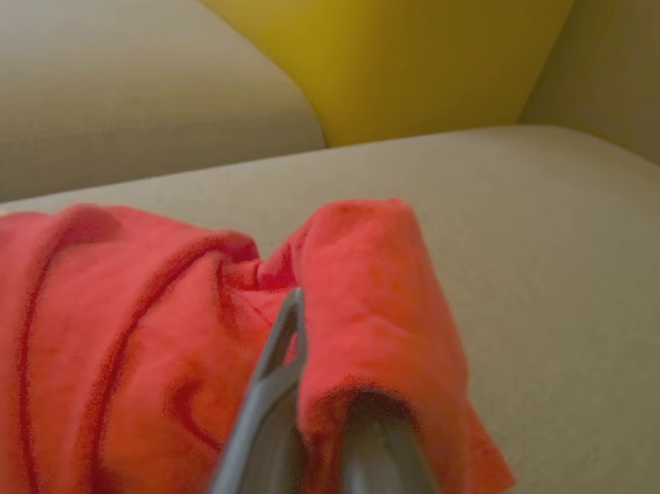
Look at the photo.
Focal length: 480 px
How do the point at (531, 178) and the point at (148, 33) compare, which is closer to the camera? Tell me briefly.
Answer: Closer: the point at (531, 178)
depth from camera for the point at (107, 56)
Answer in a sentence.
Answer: The depth is 51 centimeters.
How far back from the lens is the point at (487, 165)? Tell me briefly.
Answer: Close to 42 centimeters.
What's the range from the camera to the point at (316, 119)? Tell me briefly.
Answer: Around 62 centimeters.
